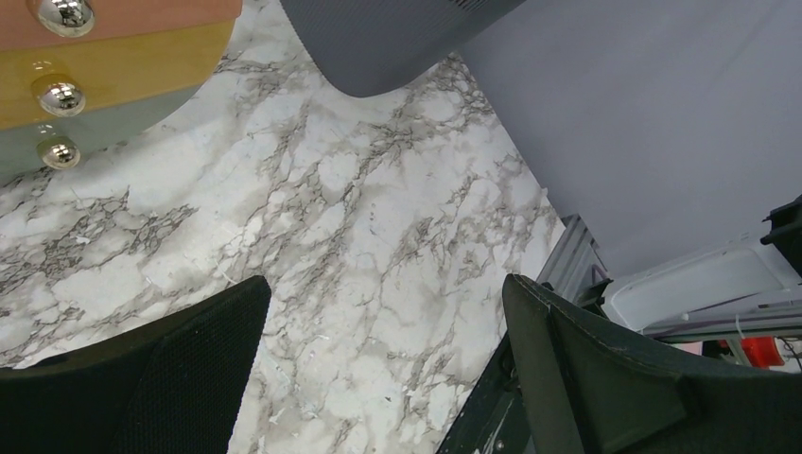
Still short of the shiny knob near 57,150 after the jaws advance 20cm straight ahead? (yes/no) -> No
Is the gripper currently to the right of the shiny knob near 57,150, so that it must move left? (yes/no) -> Yes
